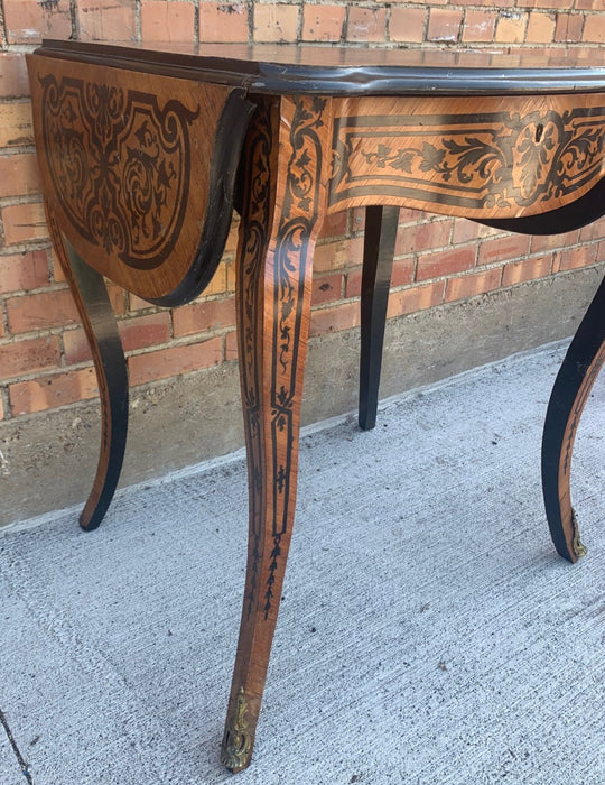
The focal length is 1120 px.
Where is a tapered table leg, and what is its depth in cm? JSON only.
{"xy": [271, 373], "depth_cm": 131.1}
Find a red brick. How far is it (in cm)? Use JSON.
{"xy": [128, 335], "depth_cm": 194.6}
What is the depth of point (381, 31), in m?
2.035
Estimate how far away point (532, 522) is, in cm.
203.0
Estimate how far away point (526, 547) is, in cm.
195.0
